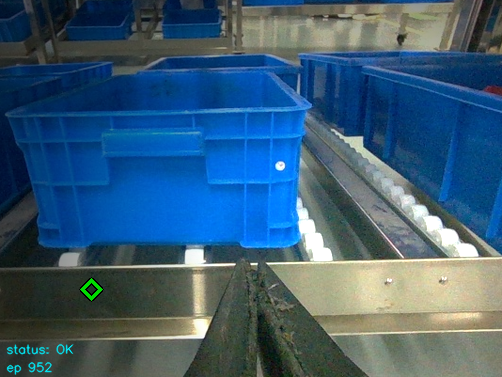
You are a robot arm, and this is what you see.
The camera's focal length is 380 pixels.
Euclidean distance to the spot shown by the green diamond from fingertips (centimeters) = 32.8
